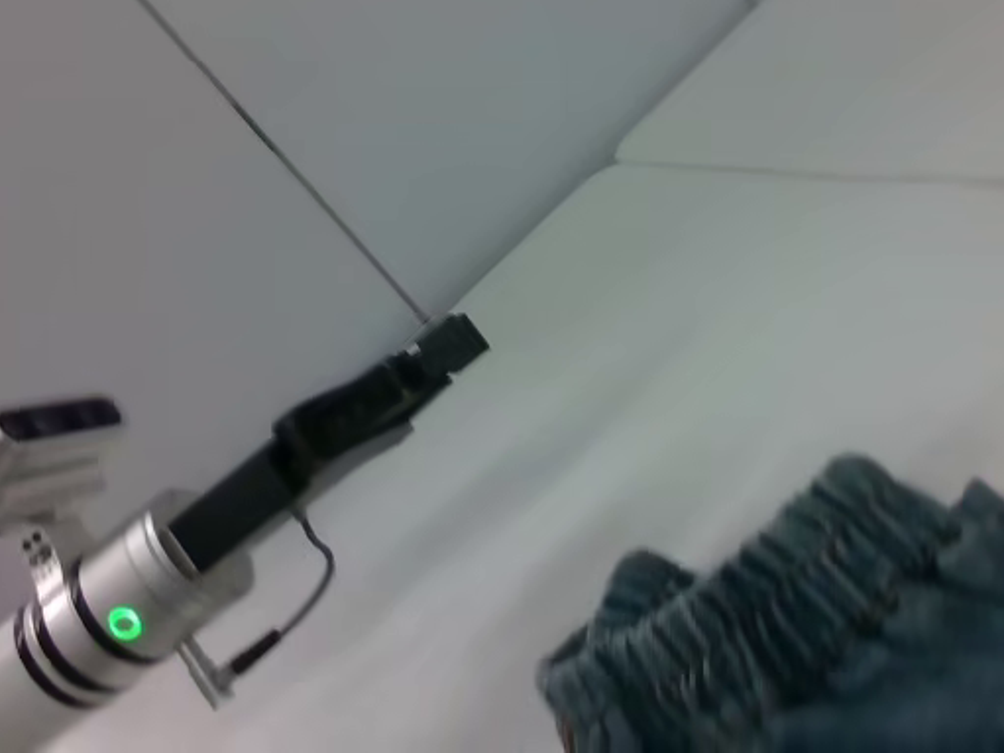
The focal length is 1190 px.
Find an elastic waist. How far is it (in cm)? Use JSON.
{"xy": [682, 653], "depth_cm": 33.8}
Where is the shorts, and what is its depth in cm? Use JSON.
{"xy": [891, 620], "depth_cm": 33.5}
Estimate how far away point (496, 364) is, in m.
0.81
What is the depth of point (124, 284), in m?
0.83
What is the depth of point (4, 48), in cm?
77.1
